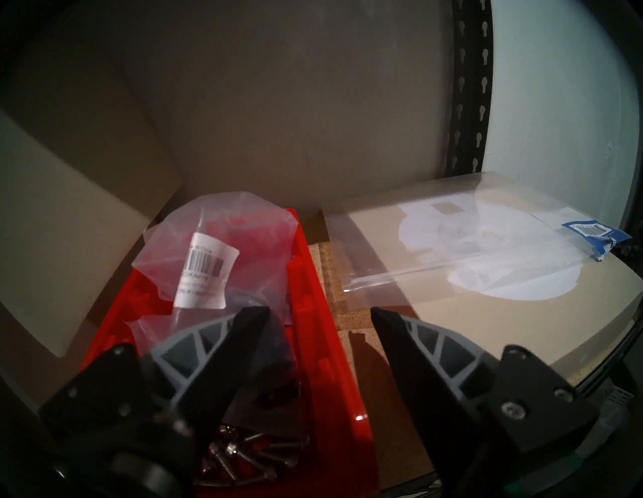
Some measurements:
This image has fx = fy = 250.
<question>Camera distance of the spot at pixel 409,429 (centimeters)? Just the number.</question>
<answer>11.2</answer>
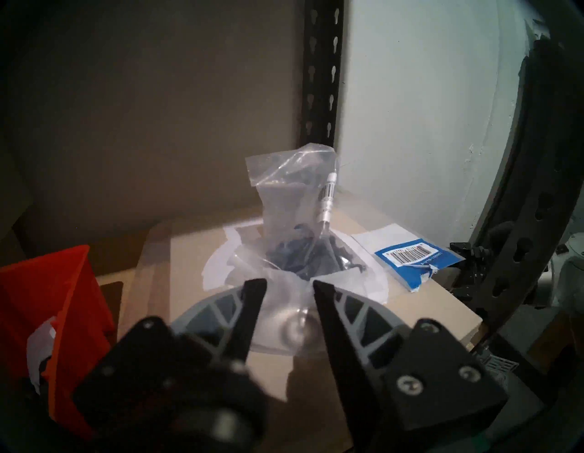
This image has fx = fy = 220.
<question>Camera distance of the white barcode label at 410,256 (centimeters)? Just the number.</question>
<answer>17.1</answer>
